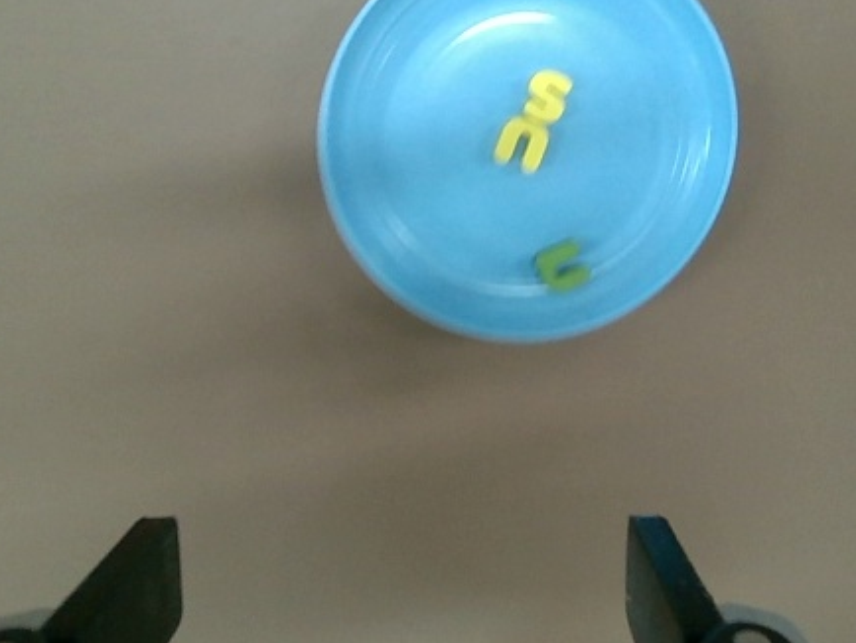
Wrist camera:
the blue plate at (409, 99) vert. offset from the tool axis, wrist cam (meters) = 0.11 up
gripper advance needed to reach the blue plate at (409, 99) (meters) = 0.21
